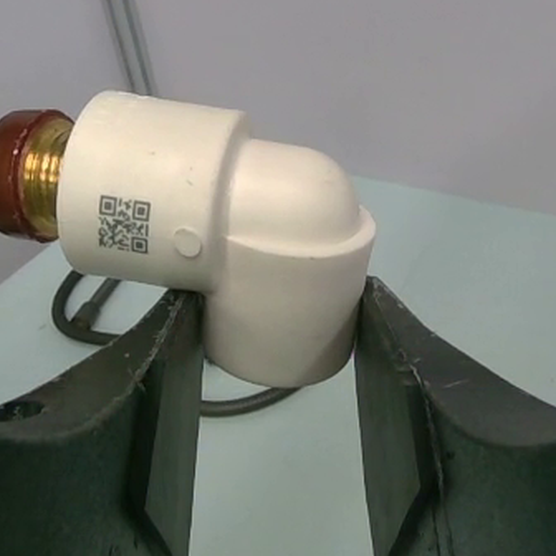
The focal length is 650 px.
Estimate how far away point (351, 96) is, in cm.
76.0
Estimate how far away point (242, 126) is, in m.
0.124
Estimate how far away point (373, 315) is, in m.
0.118
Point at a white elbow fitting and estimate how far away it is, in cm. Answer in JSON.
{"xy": [172, 199], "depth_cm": 11.3}
